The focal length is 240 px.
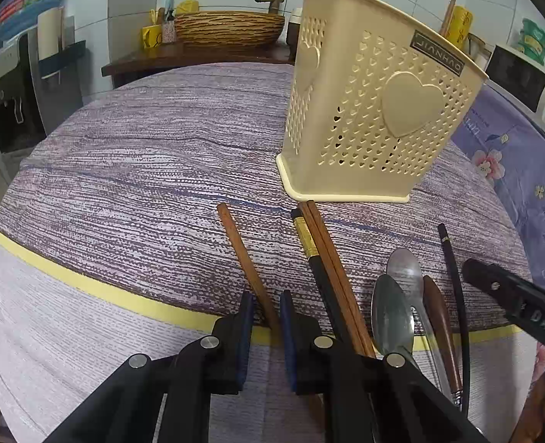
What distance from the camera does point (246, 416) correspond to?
0.280 feet

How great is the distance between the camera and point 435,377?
10.4 cm

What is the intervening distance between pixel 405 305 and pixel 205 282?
4.71 inches

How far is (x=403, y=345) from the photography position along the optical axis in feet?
0.362

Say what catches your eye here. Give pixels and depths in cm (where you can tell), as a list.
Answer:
- cream perforated utensil holder (374, 134): 14.2 cm
- black chopstick (454, 280): 15.4 cm
- single brown chopstick (243, 249): 14.7 cm
- microwave (527, 80)
- woven basket (228, 26)

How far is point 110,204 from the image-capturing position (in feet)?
0.492

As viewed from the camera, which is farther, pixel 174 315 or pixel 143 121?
pixel 143 121

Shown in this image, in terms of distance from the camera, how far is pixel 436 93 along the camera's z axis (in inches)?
4.42

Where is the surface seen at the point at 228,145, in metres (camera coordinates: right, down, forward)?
(-0.042, -0.074, 0.219)

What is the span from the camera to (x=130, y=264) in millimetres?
127

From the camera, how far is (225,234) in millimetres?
153

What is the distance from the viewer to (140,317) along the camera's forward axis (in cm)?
10.8

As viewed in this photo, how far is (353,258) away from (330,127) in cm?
8.9

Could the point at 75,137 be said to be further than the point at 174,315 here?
Yes

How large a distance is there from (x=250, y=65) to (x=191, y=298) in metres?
0.516

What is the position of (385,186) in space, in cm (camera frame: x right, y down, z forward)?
(9.9, -3.2, 18.9)

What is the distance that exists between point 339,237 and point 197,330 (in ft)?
0.376

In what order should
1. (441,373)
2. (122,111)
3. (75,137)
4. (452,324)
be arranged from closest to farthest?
(441,373), (452,324), (75,137), (122,111)
